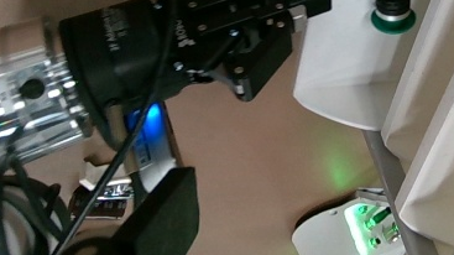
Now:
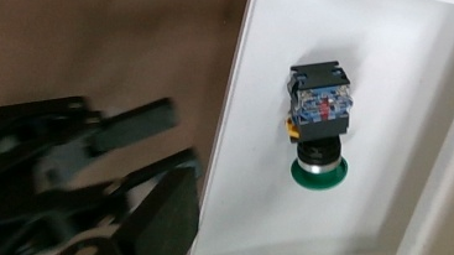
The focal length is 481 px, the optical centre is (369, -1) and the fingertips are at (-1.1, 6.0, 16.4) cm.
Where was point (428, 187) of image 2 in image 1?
[424, 27]
